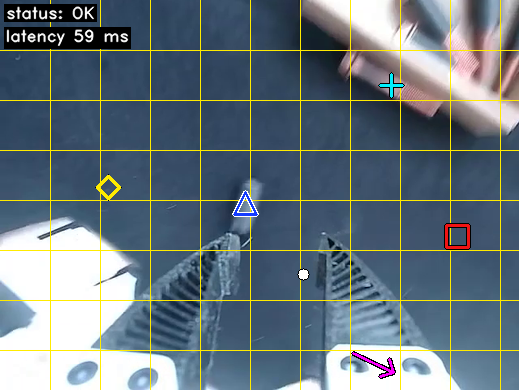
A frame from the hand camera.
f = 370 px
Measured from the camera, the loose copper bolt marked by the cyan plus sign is 249 millimetres away.
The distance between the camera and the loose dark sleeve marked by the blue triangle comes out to 276 millimetres.
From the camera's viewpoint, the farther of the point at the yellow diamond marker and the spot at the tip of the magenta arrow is the point at the yellow diamond marker.
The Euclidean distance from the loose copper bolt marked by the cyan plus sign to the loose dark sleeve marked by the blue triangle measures 130 millimetres.
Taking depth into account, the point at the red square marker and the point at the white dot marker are 112 millimetres apart.
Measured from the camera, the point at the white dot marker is 278 millimetres away.
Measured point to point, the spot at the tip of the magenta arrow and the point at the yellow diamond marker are 259 millimetres apart.
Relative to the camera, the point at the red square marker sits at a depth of 262 millimetres.
